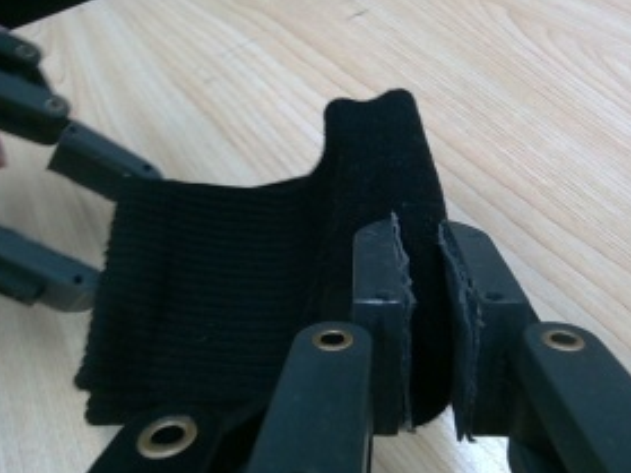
**does the spot at pixel <132, 256> sit further than 5.2 inches away from the lens**
Yes.

**does the black knitted cloth at <236, 288> sit further than 11 inches away from the lens**
No.

**does the spot at pixel <161, 254> sit further than 3 inches away from the lens**
Yes.

